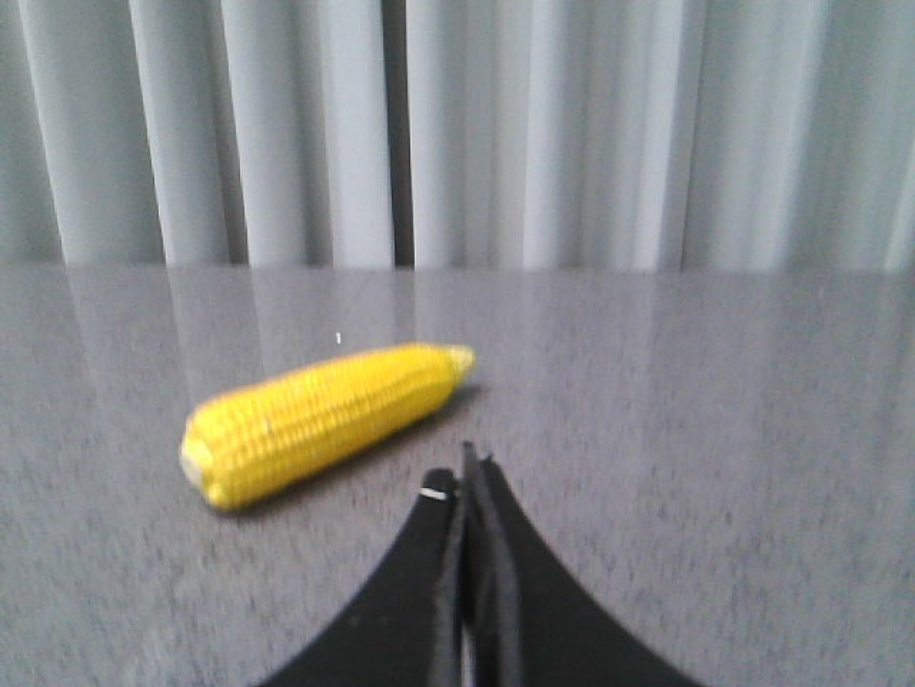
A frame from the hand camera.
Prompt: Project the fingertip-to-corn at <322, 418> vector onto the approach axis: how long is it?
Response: approx. 20.6 centimetres

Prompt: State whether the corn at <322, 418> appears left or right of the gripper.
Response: left

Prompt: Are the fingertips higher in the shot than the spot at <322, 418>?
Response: no

